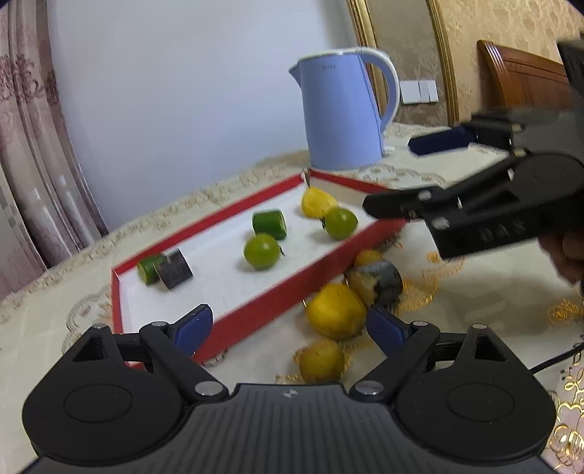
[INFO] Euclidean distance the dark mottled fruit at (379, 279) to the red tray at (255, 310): 9.3 cm
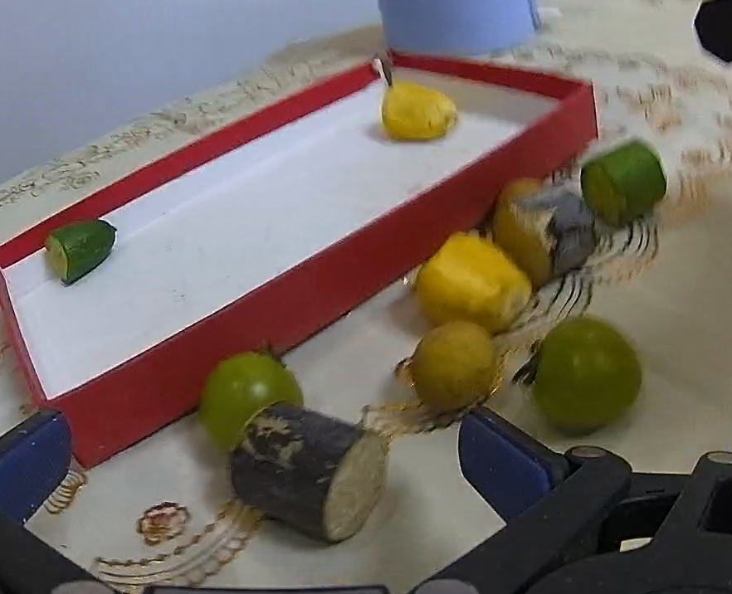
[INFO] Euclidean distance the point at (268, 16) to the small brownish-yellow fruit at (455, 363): 103.2 cm
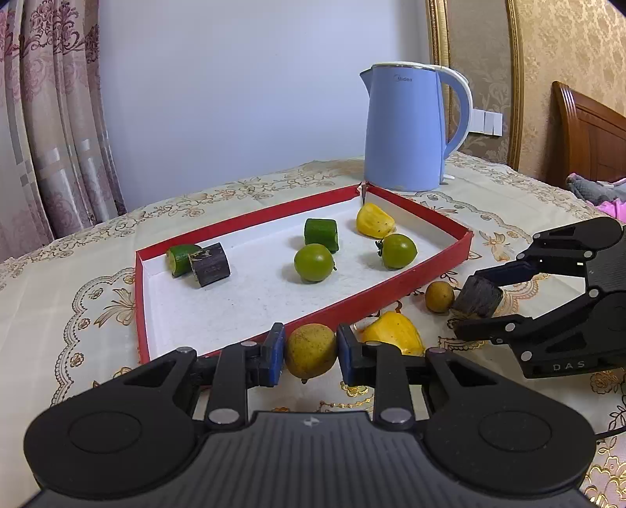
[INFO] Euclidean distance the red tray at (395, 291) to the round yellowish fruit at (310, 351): 12.2 cm
